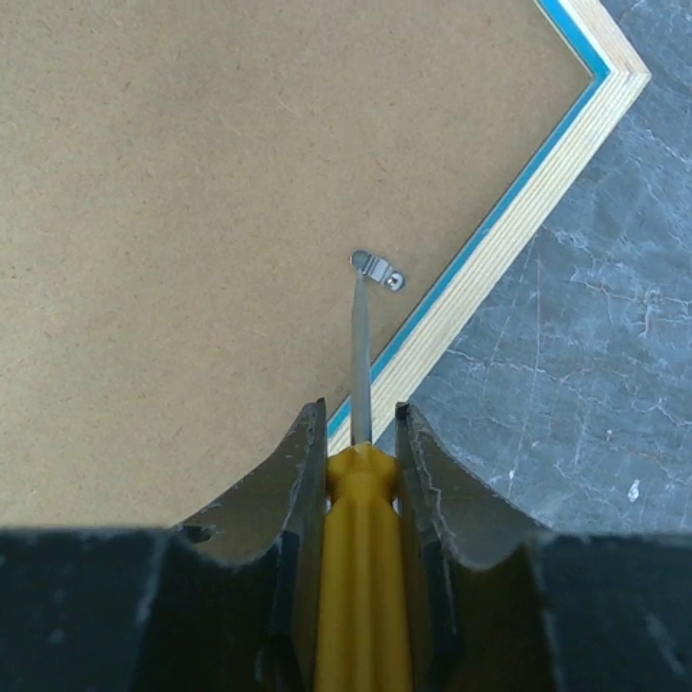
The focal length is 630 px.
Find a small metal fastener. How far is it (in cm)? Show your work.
Pixel: (368, 263)
Edge pixels: (352, 254), (403, 283)
Size in the image = sqrt((403 - 352)^2 + (283 - 254)^2) = 59 px
Real size: about 2.2 cm
Distance = focal length * real size / size in the image = 630 * 2.2 / 59 = 23.5 cm
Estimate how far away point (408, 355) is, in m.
0.221
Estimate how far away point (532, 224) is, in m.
0.231
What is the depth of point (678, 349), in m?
0.293
